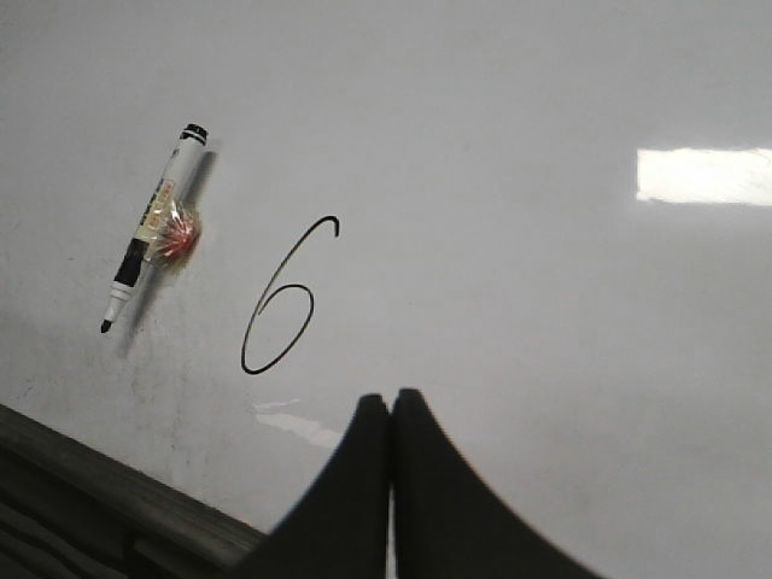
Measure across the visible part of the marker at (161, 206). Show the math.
Real span ≈ 14.0 cm
Edges: (103, 331), (200, 126)
Span in pixels = sqrt((200 - 103)^2 + (331 - 126)^2) = 227 px
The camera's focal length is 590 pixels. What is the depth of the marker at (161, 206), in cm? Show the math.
Distance from the camera = focal length * real span / span in pixels = 590 * 14.0 / 227 = 36.4 cm
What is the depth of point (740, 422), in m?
0.208
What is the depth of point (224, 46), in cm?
43.6
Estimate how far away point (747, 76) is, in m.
0.248
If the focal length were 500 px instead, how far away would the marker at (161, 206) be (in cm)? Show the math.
Distance from the camera = focal length * real span / span in pixels = 500 * 14.0 / 227 = 30.8 cm
